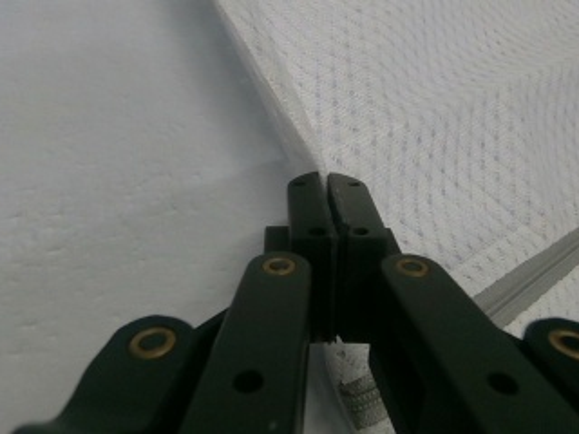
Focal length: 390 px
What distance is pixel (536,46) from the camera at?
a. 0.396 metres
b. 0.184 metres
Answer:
b
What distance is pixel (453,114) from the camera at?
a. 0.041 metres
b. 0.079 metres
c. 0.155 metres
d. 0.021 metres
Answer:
c
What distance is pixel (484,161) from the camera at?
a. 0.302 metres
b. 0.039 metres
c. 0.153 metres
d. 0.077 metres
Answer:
c
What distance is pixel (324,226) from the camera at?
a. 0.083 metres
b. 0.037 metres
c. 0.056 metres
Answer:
a
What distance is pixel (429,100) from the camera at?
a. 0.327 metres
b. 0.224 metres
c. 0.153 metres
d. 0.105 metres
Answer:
c
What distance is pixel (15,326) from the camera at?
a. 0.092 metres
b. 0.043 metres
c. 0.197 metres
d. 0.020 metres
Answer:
a
